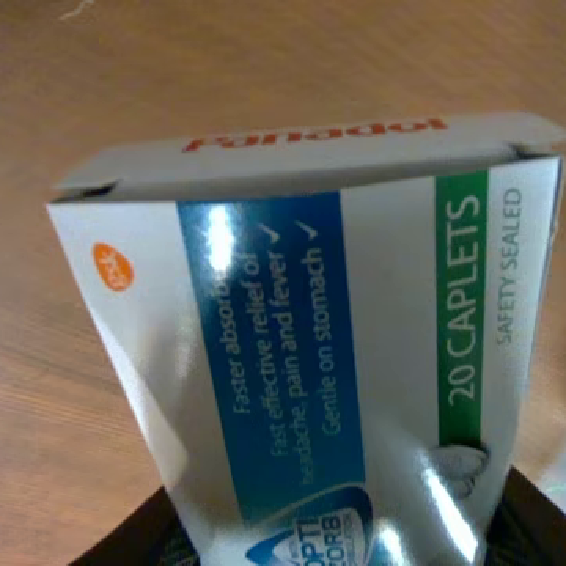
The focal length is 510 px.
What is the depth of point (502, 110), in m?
0.236
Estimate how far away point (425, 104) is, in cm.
22.7
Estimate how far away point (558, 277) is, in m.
0.276
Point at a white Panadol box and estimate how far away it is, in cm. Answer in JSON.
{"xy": [307, 261], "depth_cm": 5.1}
